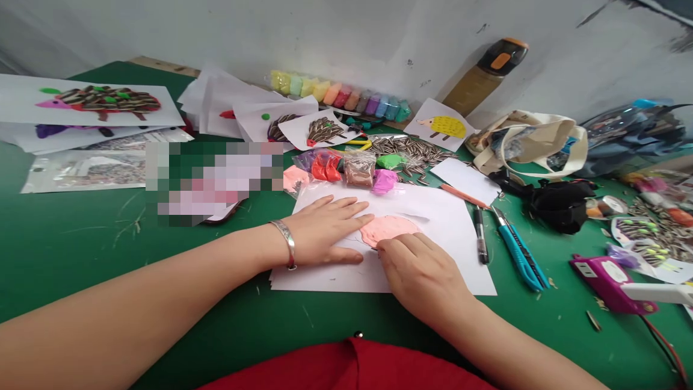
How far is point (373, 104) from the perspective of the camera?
40.2cm

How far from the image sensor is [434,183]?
0.363 meters

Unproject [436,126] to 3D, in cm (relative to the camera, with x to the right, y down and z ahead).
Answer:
(21.8, -21.8, 42.3)

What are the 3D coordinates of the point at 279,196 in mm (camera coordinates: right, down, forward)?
(-107, 1, 311)

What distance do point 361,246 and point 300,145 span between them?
24.3 cm

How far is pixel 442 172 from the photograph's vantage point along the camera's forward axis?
384mm

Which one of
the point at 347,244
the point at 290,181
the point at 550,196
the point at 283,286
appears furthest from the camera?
the point at 550,196

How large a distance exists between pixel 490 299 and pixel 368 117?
51.4cm

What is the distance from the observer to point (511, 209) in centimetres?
36.5

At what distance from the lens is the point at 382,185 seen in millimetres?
313

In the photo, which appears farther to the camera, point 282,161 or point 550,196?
point 550,196

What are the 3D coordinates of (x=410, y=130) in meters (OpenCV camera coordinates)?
(0.158, -0.211, 0.436)

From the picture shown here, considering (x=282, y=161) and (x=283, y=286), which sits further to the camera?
(x=282, y=161)

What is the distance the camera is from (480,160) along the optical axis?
0.400m

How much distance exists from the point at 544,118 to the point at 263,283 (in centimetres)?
61.0

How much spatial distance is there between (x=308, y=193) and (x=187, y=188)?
14.9 centimetres

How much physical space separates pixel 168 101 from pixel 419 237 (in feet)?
1.514

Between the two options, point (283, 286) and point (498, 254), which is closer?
point (283, 286)

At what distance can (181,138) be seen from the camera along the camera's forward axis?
292mm

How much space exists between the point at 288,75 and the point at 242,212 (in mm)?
363

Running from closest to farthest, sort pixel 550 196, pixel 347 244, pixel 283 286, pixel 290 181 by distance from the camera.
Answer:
1. pixel 283 286
2. pixel 347 244
3. pixel 290 181
4. pixel 550 196

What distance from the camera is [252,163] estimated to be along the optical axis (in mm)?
287

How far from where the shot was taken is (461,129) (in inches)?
16.35
